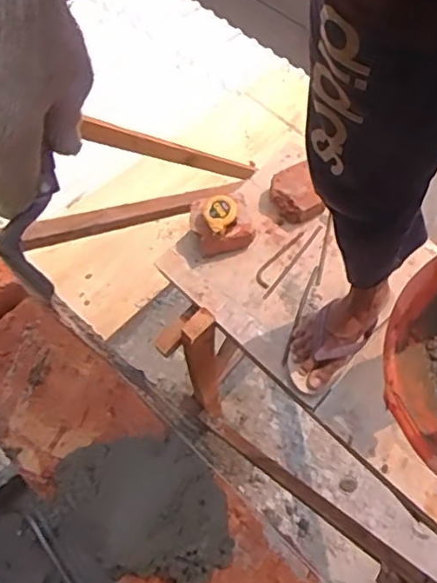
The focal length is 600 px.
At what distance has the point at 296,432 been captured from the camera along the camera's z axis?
7.356 feet

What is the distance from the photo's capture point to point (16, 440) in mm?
553

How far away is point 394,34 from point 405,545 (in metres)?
1.965

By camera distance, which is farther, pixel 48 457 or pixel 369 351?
pixel 369 351

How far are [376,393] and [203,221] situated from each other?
0.442 meters

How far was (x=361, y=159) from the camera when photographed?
622 millimetres

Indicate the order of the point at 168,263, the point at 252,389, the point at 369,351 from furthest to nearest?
the point at 252,389 → the point at 168,263 → the point at 369,351

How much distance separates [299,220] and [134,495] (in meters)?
0.749

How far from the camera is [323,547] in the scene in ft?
6.761

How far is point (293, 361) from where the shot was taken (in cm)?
108.1

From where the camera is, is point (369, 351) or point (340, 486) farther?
point (340, 486)

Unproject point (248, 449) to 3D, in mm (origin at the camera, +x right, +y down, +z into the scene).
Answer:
(92, 433, 1757)

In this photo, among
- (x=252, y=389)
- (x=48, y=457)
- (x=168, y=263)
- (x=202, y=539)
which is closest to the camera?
(x=202, y=539)

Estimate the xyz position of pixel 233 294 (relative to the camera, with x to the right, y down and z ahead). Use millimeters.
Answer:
(31, 4, 1152)

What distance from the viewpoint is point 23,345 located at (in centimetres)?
58.6

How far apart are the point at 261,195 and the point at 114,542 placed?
0.829 m

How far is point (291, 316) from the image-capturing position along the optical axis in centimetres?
112.8

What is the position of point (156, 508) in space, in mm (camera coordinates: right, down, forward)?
(-46, 170, 520)

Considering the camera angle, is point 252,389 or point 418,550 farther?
point 252,389

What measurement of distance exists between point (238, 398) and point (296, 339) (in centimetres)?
122.9

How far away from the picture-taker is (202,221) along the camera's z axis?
3.769 ft

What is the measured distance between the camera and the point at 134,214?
5.475ft

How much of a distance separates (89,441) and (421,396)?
0.317 meters
